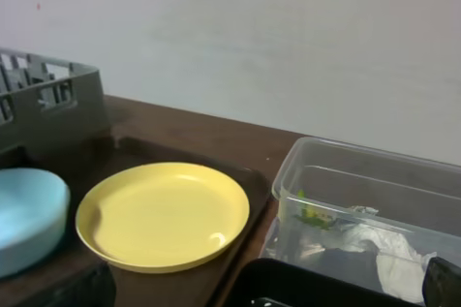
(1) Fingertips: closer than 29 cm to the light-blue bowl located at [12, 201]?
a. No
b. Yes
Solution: a. No
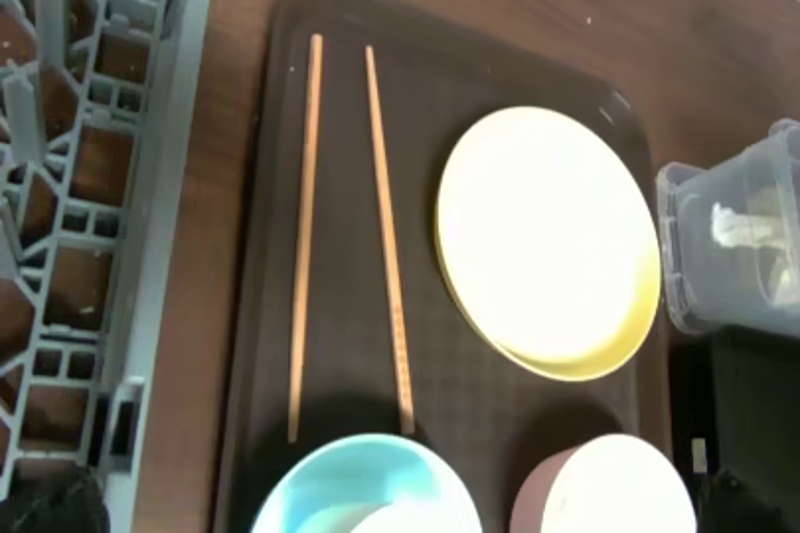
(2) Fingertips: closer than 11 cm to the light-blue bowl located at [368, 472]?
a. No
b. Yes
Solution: a. No
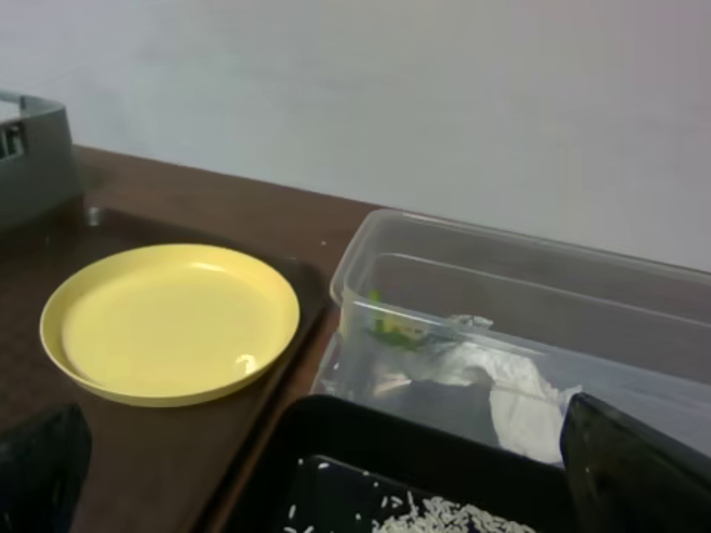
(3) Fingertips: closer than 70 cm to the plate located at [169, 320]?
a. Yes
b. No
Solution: a. Yes
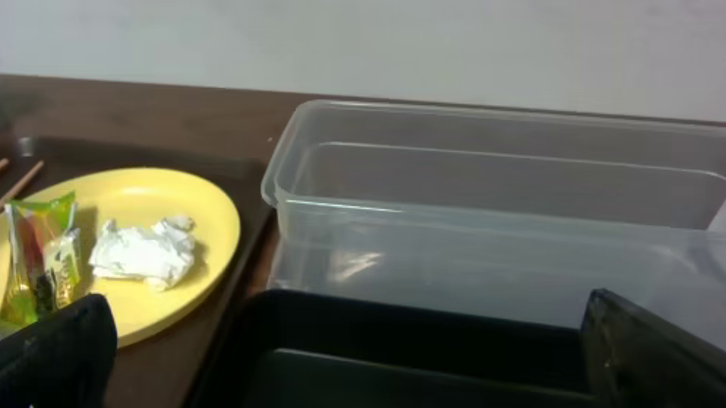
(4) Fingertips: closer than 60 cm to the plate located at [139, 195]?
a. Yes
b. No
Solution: a. Yes
